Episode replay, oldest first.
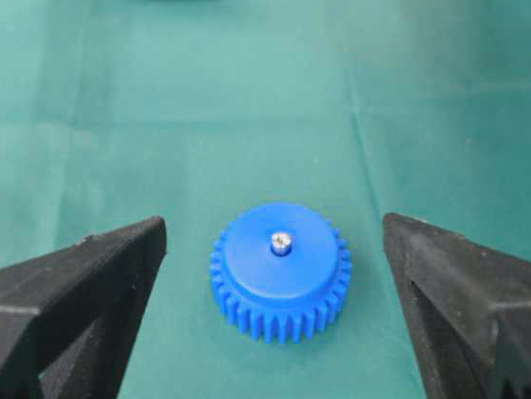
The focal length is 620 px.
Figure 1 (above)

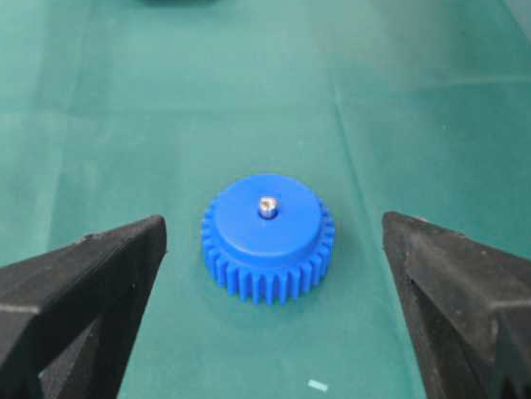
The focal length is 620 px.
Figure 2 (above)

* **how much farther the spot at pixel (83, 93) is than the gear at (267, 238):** 15 cm.
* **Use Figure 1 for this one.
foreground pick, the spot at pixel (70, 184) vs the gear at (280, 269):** The gear at (280, 269).
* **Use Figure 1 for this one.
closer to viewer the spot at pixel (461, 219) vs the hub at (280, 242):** The hub at (280, 242).
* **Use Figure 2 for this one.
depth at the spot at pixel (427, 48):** 59 cm.
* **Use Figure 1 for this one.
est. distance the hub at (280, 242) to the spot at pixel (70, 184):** 18 cm.
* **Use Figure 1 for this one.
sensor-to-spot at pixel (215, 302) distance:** 40 cm.
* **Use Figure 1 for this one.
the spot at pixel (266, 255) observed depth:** 38 cm.
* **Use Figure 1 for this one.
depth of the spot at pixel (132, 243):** 13 cm.
